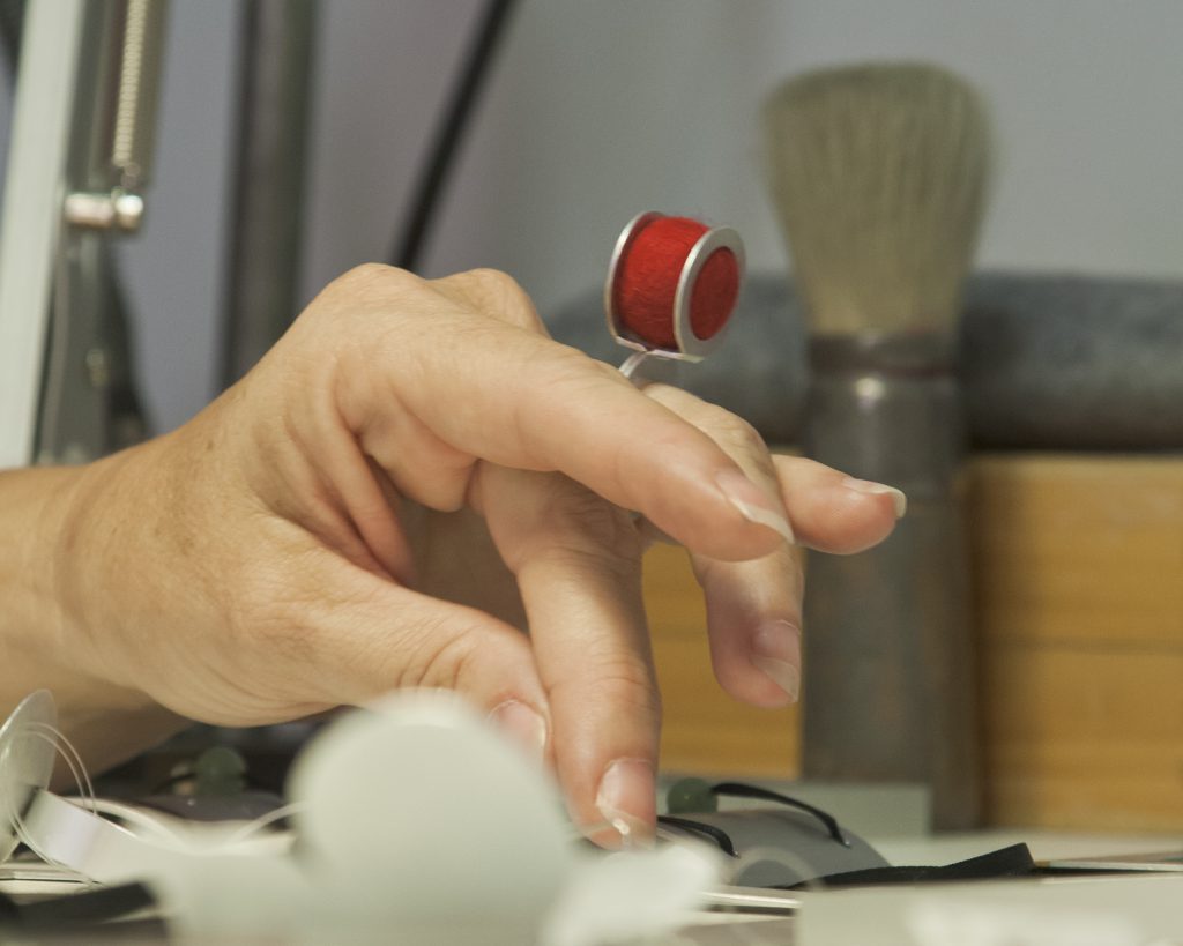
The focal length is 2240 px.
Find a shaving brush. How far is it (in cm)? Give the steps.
Pixel: (888, 412)
Endpoints: (871, 64), (942, 827)
Size in the image = √((942 - 871)² + (827 - 64)²) = 766 px
Real size ≈ 18.5 cm
Distance from the camera = focal length × real size / size in the image = 2240 × 18.5 / 766 = 54.1 cm
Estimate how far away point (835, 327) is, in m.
0.551
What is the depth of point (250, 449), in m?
0.350
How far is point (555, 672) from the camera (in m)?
0.309
